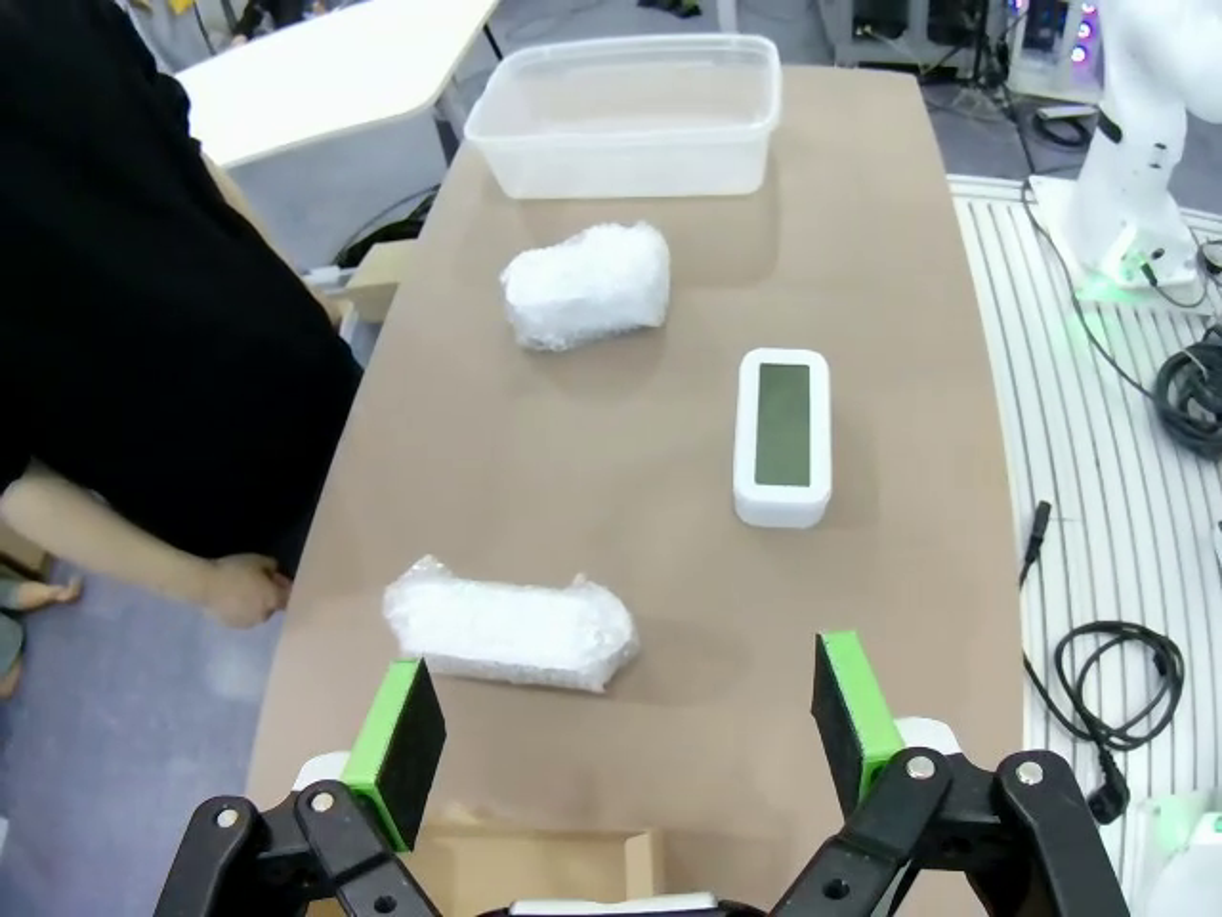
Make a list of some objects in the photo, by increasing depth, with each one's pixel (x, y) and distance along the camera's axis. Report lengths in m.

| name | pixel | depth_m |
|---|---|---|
| bubble wrapped package | [579, 635] | 0.423 |
| cardboard box | [464, 870] | 0.436 |
| white digital device | [781, 451] | 0.498 |
| bubble wrapped package | [606, 279] | 0.581 |
| white table | [1129, 537] | 0.582 |
| clear plastic container | [694, 113] | 0.771 |
| white table | [373, 62] | 1.034 |
| cardboard box | [371, 291] | 1.717 |

